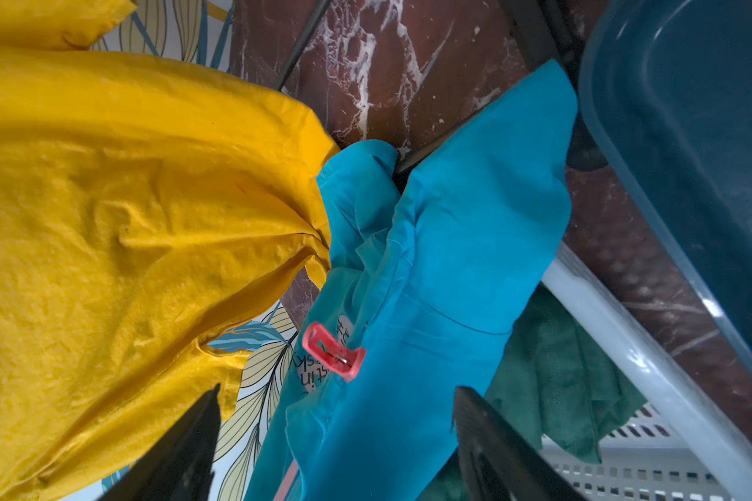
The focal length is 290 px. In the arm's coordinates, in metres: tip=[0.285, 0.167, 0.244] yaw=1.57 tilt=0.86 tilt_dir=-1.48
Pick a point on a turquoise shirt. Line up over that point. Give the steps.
Turquoise shirt: at (468, 233)
Where the gripper would land: (508, 253)
Offset right in the image ≈ -0.022 m
Offset up in the image ≈ 0.005 m
Image right, in the arm's axes = (cos(yaw), sin(yaw)) = (cos(1.57), sin(1.57)) = (0.001, 1.000)
Image up, in the arm's axes = (-sin(yaw), cos(yaw)) = (-1.000, 0.001)
Move = offset right · image right + offset up · image up = -0.022 · (0.001, 1.000) + 0.005 · (-1.000, 0.001) = (-0.005, -0.022) m
New position = tip + move = (0.285, 0.167) + (-0.005, -0.022) = (0.280, 0.145) m
Length of the move = √((-0.005)² + (-0.022)²) = 0.023 m
Lined up before moving (within 0.02 m)? 0.023 ≥ 0.02, so no
